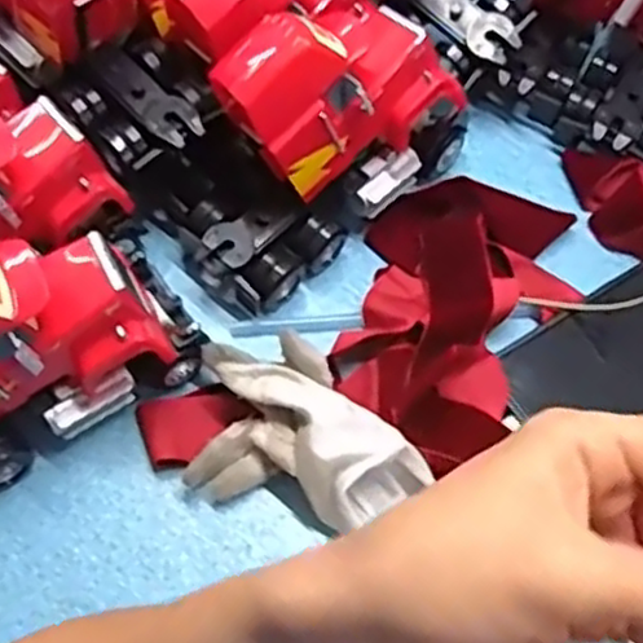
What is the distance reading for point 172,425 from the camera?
46.7 centimetres

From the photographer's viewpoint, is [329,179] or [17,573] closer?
[17,573]

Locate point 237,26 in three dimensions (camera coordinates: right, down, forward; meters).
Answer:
(-0.046, -0.159, 0.483)

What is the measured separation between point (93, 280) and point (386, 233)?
0.667 ft

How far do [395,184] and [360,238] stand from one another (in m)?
0.039

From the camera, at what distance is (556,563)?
19.1cm

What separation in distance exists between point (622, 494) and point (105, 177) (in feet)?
1.134

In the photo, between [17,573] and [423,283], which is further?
[423,283]

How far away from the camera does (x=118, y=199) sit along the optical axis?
48.3 cm

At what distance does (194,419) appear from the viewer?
0.468 meters

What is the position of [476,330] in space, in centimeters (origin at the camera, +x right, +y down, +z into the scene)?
(9.0, 0.6, 50.0)

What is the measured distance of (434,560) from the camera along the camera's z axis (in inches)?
8.03

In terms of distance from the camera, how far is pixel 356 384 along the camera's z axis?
48.0 cm

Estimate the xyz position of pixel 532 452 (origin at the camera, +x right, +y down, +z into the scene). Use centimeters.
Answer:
(5.5, 3.5, 22.2)

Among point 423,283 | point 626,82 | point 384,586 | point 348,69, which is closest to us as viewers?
point 384,586

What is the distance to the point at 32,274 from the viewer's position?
404 millimetres

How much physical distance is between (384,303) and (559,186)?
6.35 inches

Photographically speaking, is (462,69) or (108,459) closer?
(108,459)

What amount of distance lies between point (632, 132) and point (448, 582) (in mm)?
433

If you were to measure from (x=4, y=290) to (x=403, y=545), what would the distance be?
252 millimetres

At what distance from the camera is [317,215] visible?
523 millimetres

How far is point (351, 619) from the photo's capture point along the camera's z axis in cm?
21.5

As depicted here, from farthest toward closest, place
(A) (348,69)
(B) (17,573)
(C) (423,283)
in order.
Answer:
(C) (423,283) > (A) (348,69) > (B) (17,573)
